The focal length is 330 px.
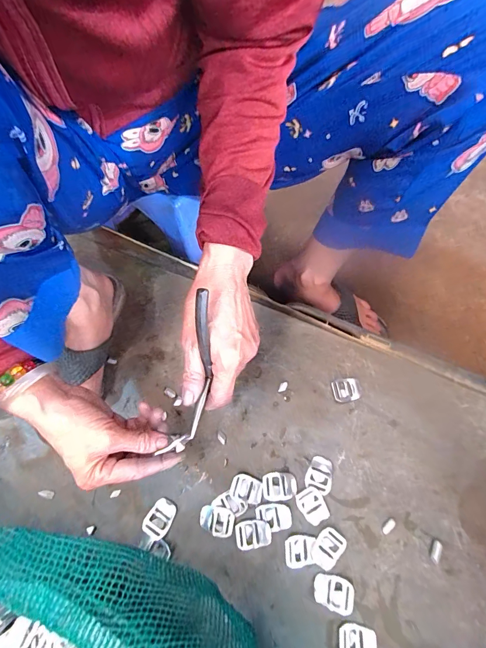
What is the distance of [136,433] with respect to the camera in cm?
29.8

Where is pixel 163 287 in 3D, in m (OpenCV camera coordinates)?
(-0.121, -0.056, 0.505)

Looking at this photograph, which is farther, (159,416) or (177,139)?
(177,139)

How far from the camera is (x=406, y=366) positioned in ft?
1.454

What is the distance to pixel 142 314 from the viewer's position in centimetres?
49.0

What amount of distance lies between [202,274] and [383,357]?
292 mm

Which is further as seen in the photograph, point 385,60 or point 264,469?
point 264,469

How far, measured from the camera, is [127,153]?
36.4 cm

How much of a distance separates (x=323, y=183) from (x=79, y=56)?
0.555m

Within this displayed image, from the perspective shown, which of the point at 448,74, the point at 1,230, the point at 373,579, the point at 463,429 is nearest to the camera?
the point at 1,230

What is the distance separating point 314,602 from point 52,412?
33.2cm

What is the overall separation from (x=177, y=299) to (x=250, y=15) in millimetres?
341

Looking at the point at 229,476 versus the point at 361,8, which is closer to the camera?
the point at 361,8

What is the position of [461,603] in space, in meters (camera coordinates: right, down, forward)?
(0.228, 0.291, 0.344)

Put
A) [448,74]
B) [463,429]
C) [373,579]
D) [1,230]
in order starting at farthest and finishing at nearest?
[463,429]
[373,579]
[448,74]
[1,230]

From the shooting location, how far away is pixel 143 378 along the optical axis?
0.450m

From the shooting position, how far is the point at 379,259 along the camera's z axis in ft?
2.121

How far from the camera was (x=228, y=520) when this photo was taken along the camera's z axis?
1.226ft

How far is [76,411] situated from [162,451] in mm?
84

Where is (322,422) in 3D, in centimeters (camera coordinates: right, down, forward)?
(10.0, 12.3, 41.4)

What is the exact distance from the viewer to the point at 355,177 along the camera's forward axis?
38.5cm

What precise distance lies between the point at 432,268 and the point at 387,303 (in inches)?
4.51

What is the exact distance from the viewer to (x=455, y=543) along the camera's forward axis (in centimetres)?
36.4
